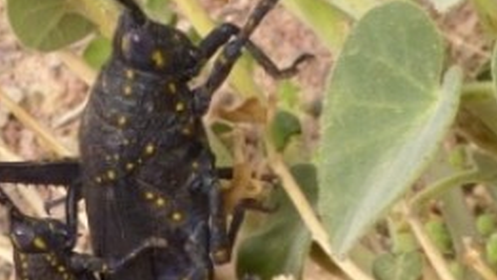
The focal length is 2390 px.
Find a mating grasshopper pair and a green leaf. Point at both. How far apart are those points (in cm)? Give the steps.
Mating grasshopper pair: pixel (138, 216), depth ≈ 36.6 cm
Green leaf: pixel (381, 117), depth ≈ 29.3 cm
Difference across the image ≈ 3.2 cm
Depth difference = 36.6 − 29.3 = 7.3 cm
Straight-line distance = √(difference across the image² + depth difference²) = √(3.2² + 7.3²) = 8.0 cm
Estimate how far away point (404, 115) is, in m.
0.293
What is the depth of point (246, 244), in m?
0.359
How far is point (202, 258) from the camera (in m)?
0.358
